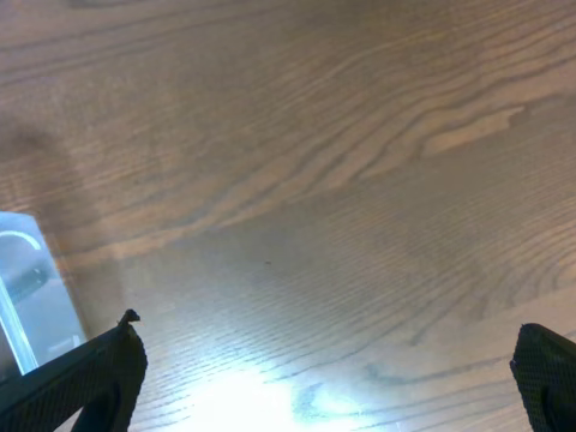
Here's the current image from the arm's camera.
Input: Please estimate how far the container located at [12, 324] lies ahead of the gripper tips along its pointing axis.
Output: 149mm
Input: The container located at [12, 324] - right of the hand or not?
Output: no
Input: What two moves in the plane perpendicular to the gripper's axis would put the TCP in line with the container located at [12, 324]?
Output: left 229mm / down 119mm
